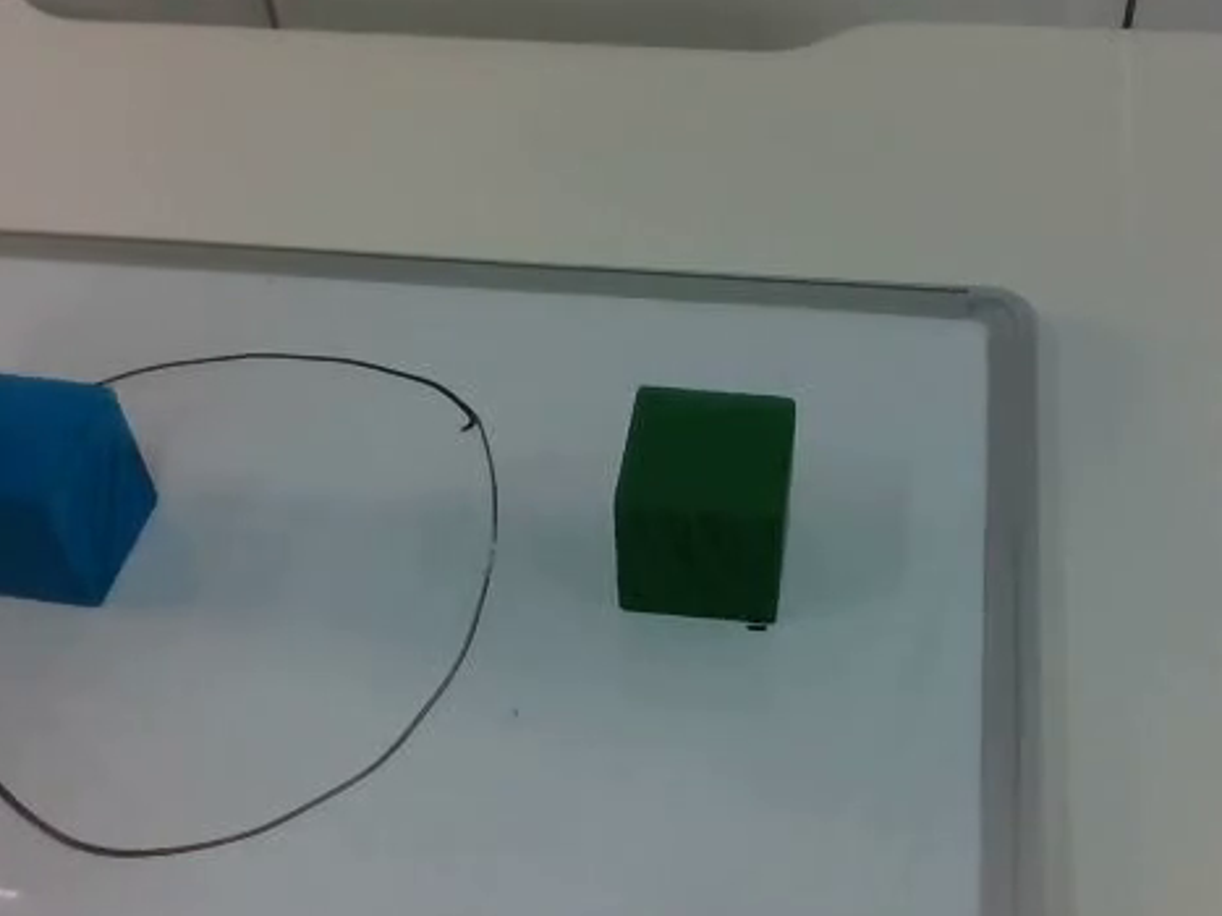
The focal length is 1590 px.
Q1. After a left-right flip of the image, is the blue cube at [35, 485] to the left or right of the green cube at [702, 503]?
A1. Right

Q2. Is the blue cube at [35, 485]'s center x pixel coordinate less than the green cube at [702, 503]'s?
A2. Yes

